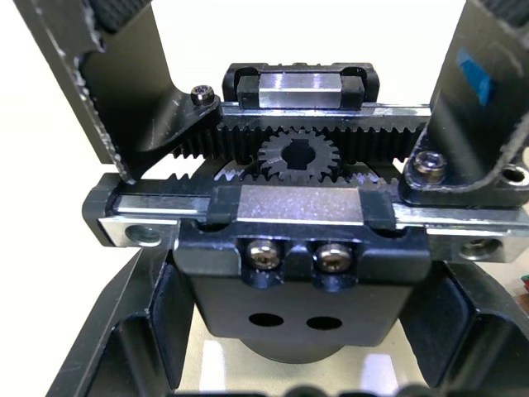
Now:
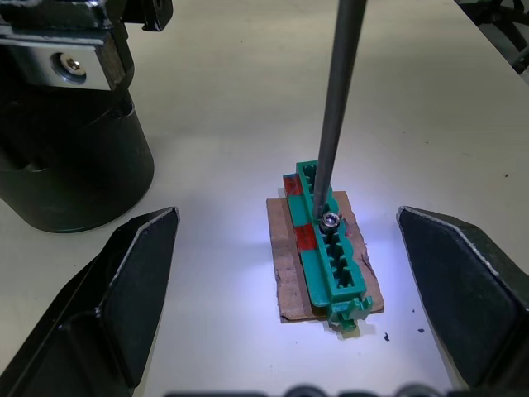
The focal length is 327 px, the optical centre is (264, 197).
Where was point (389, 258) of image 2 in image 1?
out of view
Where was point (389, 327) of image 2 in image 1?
out of view
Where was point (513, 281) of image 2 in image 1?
on the gripper
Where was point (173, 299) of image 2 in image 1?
out of view
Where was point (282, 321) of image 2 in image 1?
out of view
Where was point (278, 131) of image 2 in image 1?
hidden
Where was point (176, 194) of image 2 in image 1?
hidden
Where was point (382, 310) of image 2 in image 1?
out of view
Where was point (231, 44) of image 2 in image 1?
hidden
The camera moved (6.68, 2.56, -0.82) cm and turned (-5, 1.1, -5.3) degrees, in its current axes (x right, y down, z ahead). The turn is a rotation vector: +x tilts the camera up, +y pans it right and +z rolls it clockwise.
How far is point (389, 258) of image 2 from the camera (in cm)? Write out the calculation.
Match in image 1: out of view, so can't triangulate
Estimated depth ≈ 9.5 cm
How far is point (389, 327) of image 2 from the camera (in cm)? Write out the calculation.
Match in image 1: out of view, so can't triangulate
Estimated depth ≈ 8.3 cm
